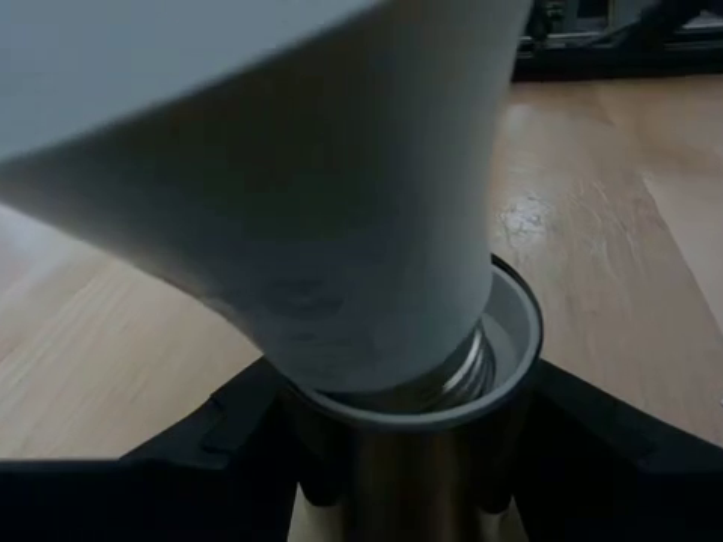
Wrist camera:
Operator: Give me the range from the camera to the short metallic socket post at 402,475. Answer in mm.
Robot: 72 mm
Operator: Q: distance between pixel 681,121 and the short metallic socket post at 402,475, in mm?
Robot: 327 mm
Operator: Out of pixel 681,121 and pixel 408,446, which is closer in?
Robot: Pixel 408,446
Operator: Pixel 616,92 — depth, in mm?
Robot: 358 mm
Operator: Could you tell me how far apart pixel 408,446 and pixel 371,387 really are, in mm?
Robot: 10 mm
Operator: distance camera pixel 371,387
Answer in mm.
Robot: 69 mm
Operator: Could you check if pixel 76,337 is closer to the camera than 79 mm?
Robot: No
Operator: What distance separates pixel 639,425 from the camera, in mm?
Robot: 67 mm
